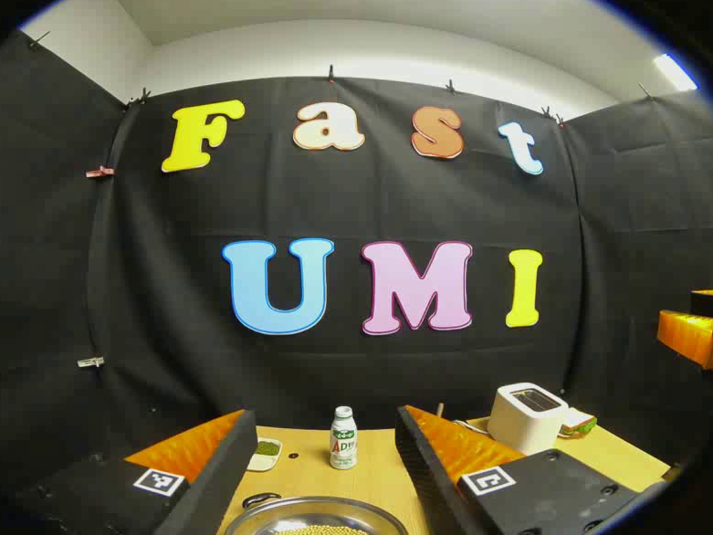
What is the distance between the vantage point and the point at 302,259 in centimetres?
85.0

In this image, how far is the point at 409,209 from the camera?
89.9 cm

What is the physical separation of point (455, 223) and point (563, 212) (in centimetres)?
53.5

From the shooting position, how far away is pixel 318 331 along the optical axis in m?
0.850

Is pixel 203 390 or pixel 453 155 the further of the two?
pixel 453 155

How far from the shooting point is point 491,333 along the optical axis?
87.5 cm

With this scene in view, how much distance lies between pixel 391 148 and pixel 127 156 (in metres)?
0.974

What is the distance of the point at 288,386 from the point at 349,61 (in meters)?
1.435

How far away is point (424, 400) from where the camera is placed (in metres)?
0.844

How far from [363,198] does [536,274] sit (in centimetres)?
68.2

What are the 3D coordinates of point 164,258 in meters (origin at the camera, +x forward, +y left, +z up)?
(0.770, 0.593, 0.036)

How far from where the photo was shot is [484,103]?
979 mm

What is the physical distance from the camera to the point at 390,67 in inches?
38.41

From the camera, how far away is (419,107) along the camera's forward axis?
94.5 centimetres

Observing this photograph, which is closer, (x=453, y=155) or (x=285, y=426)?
(x=285, y=426)

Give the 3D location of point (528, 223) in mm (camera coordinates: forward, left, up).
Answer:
(925, -629, 185)

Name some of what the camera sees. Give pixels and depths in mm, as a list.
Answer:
- small white bottle [343, 437]: 543 mm
- wooden table [377, 482]: 487 mm
